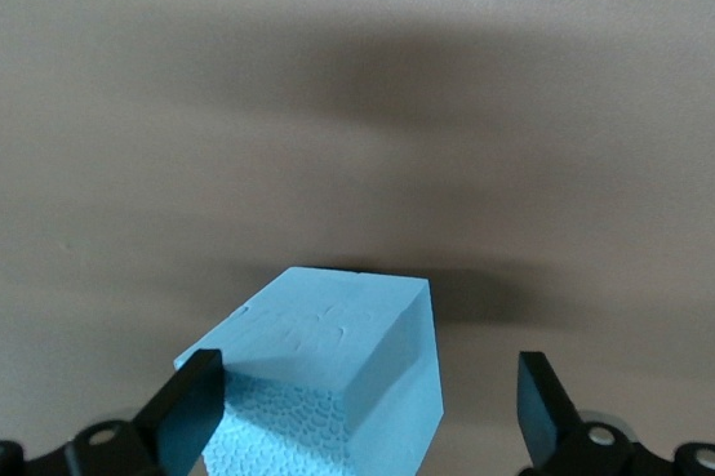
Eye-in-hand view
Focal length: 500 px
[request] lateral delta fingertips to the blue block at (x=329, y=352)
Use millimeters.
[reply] 12 mm left
